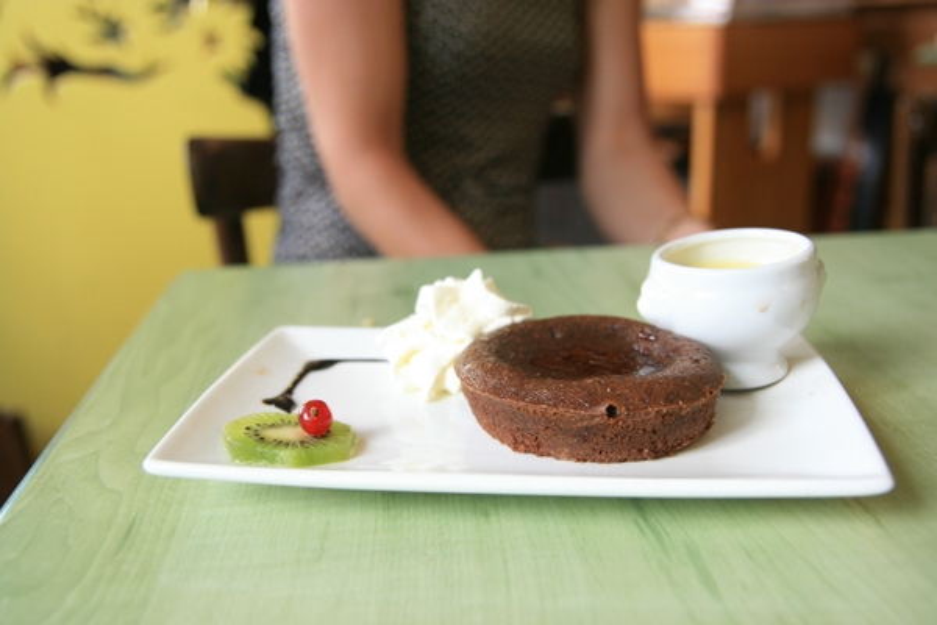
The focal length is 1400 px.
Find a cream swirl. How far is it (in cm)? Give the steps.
Location: (445, 332)
Edge pixels: (395, 377), (495, 286)
Apparent size = sqrt((495 - 395)^2 + (377 - 286)^2) = 135 px
Actual size ≈ 5.3 cm
Depth = focal length * actual size / apparent size = 1400 * 5.3 / 135 = 55.0 cm
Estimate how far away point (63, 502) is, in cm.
46.9
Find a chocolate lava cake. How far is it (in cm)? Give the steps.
Location: (591, 388)
Edge pixels: (459, 378), (716, 394)
Apparent size = sqrt((716 - 459)^2 + (394 - 378)^2) = 257 px
Actual size ≈ 8.7 cm
Depth = focal length * actual size / apparent size = 1400 * 8.7 / 257 = 47.4 cm
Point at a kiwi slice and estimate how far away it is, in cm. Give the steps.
Location: (286, 441)
Edge pixels: (225, 438), (353, 447)
Apparent size = sqrt((353 - 225)^2 + (447 - 438)^2) = 128 px
Actual size ≈ 4.4 cm
Depth = focal length * actual size / apparent size = 1400 * 4.4 / 128 = 48.1 cm
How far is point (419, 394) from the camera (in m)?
0.54
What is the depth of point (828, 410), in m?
0.49
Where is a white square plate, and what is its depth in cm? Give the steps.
Location: (469, 458)
Edge pixels: (181, 421), (881, 458)
Apparent size = sqrt((881 - 181)^2 + (458 - 421)^2) = 701 px
Actual size ≈ 24.0 cm
Depth = focal length * actual size / apparent size = 1400 * 24.0 / 701 = 47.9 cm
